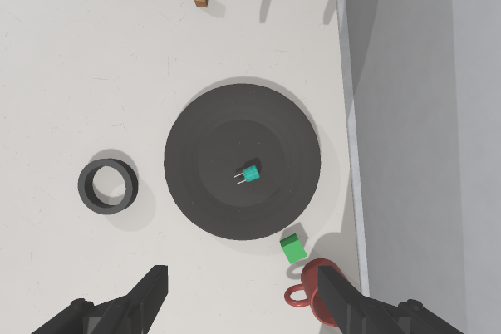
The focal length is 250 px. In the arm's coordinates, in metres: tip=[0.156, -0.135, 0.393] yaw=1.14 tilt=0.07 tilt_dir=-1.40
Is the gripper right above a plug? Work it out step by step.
Plug: at (249, 174)
Going straight down, the gripper lands at: (248, 187)
Gap right in the image ≈ 0.003 m
Gap up in the image ≈ 0.025 m
Image right, in the arm's axes = (cos(yaw), sin(yaw)) = (cos(1.14), sin(1.14)) = (0.418, 0.909)
Image up, in the arm's axes = (-sin(yaw), cos(yaw)) = (-0.909, 0.418)
Move = gap right * image right + gap up * image up = 0.003 * (0.418, 0.909) + 0.025 * (-0.909, 0.418) = (-0.021, 0.013) m
Goal = tip + move = (0.156, -0.135) + (-0.021, 0.013) = (0.135, -0.122) m
Distance to move = sqrt((-0.021)^2 + 0.013^2) = 0.025 m
Lined up (within 0.02 m)? 0.025 >= 0.02, so no
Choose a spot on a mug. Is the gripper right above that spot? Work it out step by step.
Mug: at (311, 288)
Going straight down, the gripper lands at: (248, 187)
Gap right in the image ≈ 0.101 m
Gap up in the image ≈ -0.152 m
Image right, in the arm's axes = (cos(yaw), sin(yaw)) = (cos(1.14), sin(1.14)) = (0.418, 0.909)
Image up, in the arm's axes = (-sin(yaw), cos(yaw)) = (-0.909, 0.418)
Move = gap right * image right + gap up * image up = 0.101 * (0.418, 0.909) + (-0.152) * (-0.909, 0.418) = (0.180, 0.028) m
Goal = tip + move = (0.156, -0.135) + (0.180, 0.028) = (0.336, -0.107) m
Distance to move = sqrt(0.180^2 + 0.028^2) = 0.182 m
Lined up (within 0.02 m)? 0.182 >= 0.02, so no
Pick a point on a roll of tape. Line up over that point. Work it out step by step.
Roll of tape: at (90, 194)
Going straight down, the gripper lands at: (248, 187)
Gap right in the image ≈ -0.287 m
Gap up in the image ≈ -0.017 m
Image right, in the arm's axes = (cos(yaw), sin(yaw)) = (cos(1.14), sin(1.14)) = (0.418, 0.909)
Image up, in the arm's axes = (-sin(yaw), cos(yaw)) = (-0.909, 0.418)
Move = gap right * image right + gap up * image up = -0.287 * (0.418, 0.909) + (-0.017) * (-0.909, 0.418) = (-0.105, -0.268) m
Goal = tip + move = (0.156, -0.135) + (-0.105, -0.268) = (0.051, -0.403) m
Distance to move = sqrt((-0.105)^2 + (-0.268)^2) = 0.288 m
Lined up already (within 0.02 m)? 0.288 >= 0.02, so no
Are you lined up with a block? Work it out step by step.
Block: at (292, 248)
Going straight down, the gripper lands at: (248, 187)
Gap right in the image ≈ 0.076 m
Gap up in the image ≈ -0.100 m
Image right, in the arm's axes = (cos(yaw), sin(yaw)) = (cos(1.14), sin(1.14)) = (0.418, 0.909)
Image up, in the arm's axes = (-sin(yaw), cos(yaw)) = (-0.909, 0.418)
Move = gap right * image right + gap up * image up = 0.076 * (0.418, 0.909) + (-0.100) * (-0.909, 0.418) = (0.123, 0.027) m
Goal = tip + move = (0.156, -0.135) + (0.123, 0.027) = (0.279, -0.108) m
Distance to move = sqrt(0.123^2 + 0.027^2) = 0.126 m
Lined up (within 0.02 m)? 0.126 >= 0.02, so no
